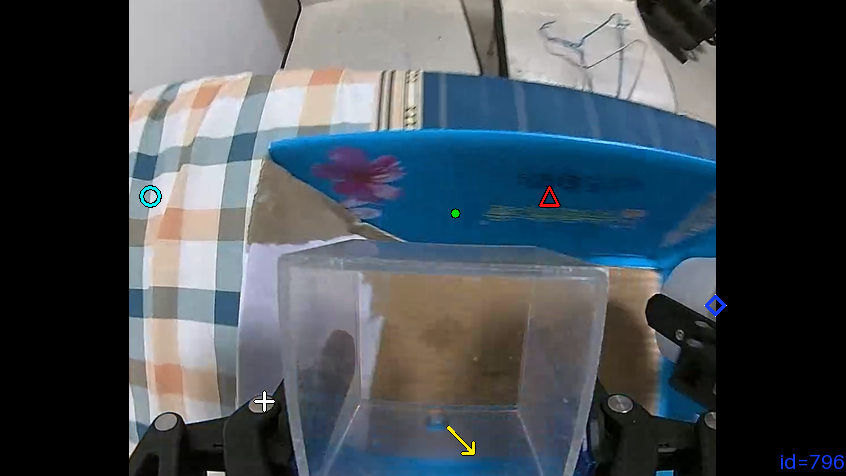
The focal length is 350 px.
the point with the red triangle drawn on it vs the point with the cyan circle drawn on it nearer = The point with the red triangle drawn on it
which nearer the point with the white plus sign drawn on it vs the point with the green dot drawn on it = The point with the white plus sign drawn on it
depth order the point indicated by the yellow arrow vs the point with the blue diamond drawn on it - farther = The point with the blue diamond drawn on it
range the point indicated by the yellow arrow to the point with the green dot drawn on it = 13.3cm
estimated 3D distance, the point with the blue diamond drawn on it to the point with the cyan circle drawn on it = 45.1cm
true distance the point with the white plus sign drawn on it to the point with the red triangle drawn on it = 16.1cm
